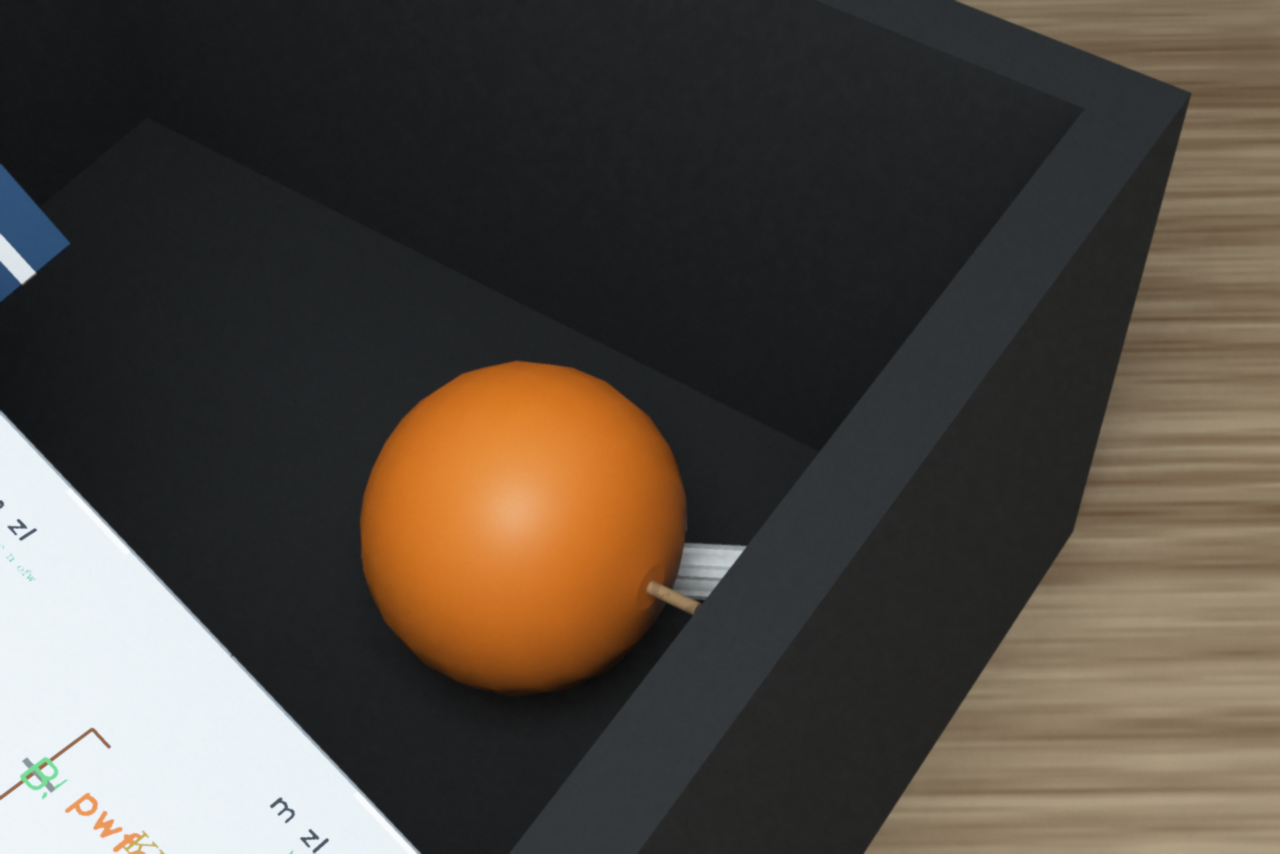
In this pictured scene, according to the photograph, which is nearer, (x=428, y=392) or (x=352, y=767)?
(x=352, y=767)

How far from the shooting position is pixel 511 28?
38.4 centimetres

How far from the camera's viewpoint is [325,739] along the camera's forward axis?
377 millimetres

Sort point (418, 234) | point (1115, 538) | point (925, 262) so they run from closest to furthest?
1. point (925, 262)
2. point (1115, 538)
3. point (418, 234)

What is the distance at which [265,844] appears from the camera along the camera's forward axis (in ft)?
0.724

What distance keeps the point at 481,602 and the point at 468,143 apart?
12.2 centimetres

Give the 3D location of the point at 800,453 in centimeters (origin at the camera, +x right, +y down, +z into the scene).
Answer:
(3.4, 0.6, 42.0)

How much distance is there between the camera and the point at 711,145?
37.3cm

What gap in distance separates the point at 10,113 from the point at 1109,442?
25.7cm

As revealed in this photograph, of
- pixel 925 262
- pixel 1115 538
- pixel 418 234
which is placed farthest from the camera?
pixel 418 234

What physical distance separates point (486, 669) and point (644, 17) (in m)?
0.121

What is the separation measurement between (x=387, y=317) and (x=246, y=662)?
94mm

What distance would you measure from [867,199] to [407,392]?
12.3 centimetres

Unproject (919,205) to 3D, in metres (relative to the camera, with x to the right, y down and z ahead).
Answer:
(0.050, -0.040, 0.351)

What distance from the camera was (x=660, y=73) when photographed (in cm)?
36.7

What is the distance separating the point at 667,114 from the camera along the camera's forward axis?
1.227 feet

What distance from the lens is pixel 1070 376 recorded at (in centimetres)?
33.3

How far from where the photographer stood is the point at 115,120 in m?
0.479

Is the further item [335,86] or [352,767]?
[335,86]

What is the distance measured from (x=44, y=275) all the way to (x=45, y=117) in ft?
0.122

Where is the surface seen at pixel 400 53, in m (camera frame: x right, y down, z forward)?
(-0.050, -0.078, 0.410)

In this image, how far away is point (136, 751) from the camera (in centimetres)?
22.1

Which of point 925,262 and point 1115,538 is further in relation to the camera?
point 1115,538
